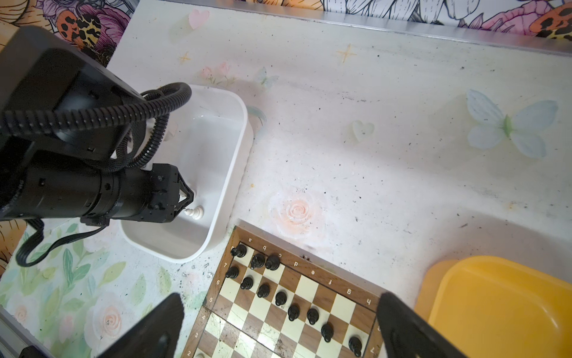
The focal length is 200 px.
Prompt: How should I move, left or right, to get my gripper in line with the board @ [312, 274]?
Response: Right

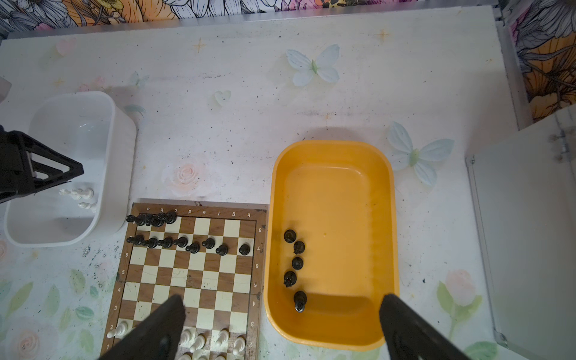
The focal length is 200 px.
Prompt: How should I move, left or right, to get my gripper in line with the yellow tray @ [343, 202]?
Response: Right

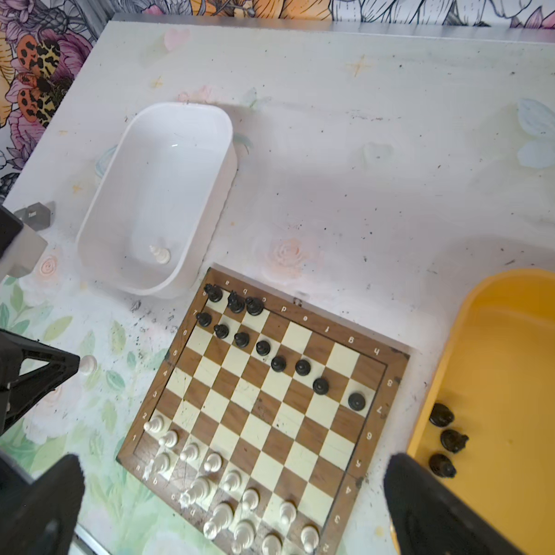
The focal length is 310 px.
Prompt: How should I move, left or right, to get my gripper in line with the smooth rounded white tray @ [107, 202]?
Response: Left

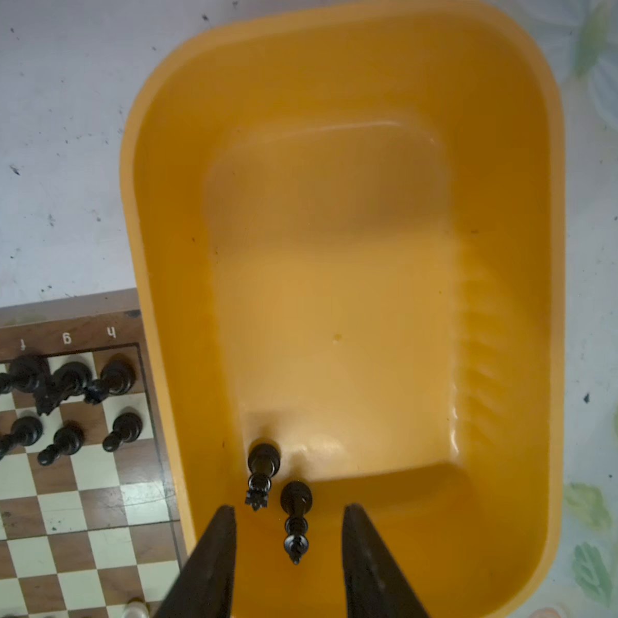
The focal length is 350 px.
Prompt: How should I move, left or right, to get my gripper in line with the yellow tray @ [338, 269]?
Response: Right

